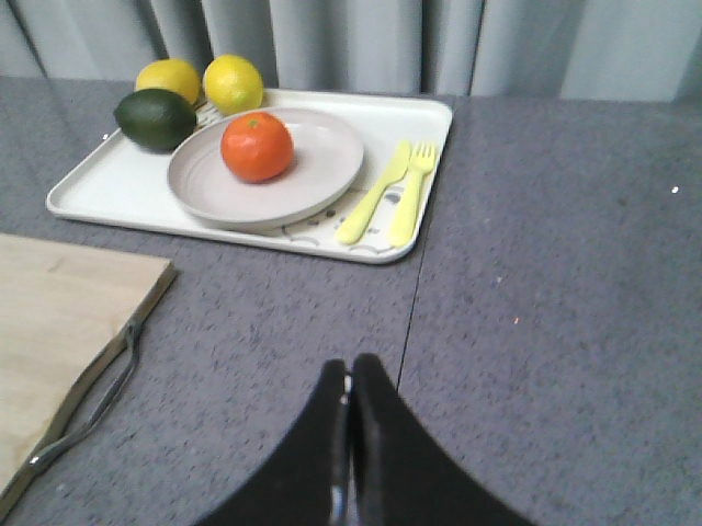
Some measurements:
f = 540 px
Question: Imagine wiping the image blank with a sideways stroke beginning at the right border. Does the tray at [117, 186] vanish ahead of the centre point?
Answer: No

Question: Which side of the wooden cutting board at [69, 296] do I nudge, right or left, so it ends up closer to the middle of the image?
Answer: Left

